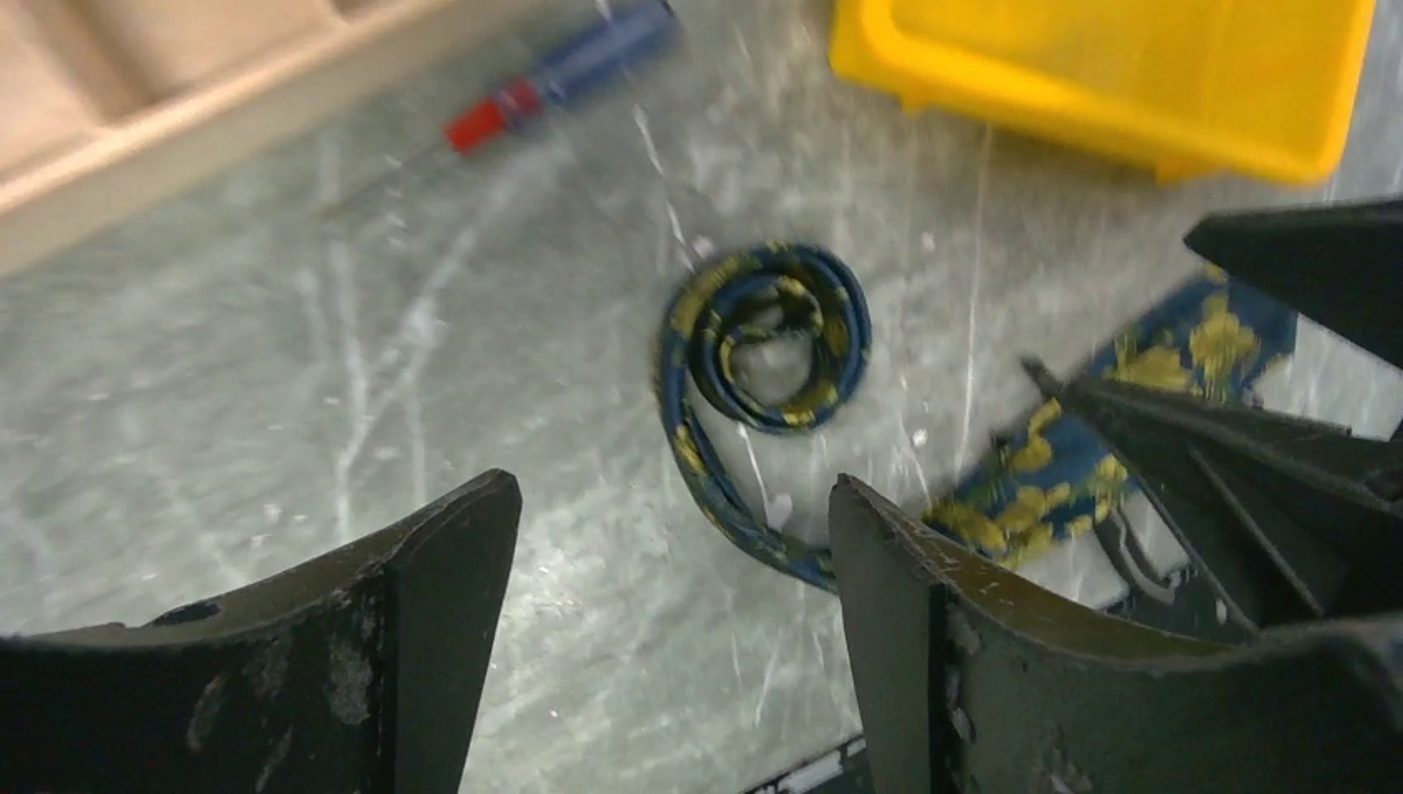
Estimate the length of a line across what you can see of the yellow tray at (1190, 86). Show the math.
Real span ~ 20.8 cm
Edge pixels: (892, 91), (1354, 91)
Span in the image = 1354 - 892 = 462 px
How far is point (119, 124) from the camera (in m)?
0.21
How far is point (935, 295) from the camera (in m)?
0.35
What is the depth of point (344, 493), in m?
0.28
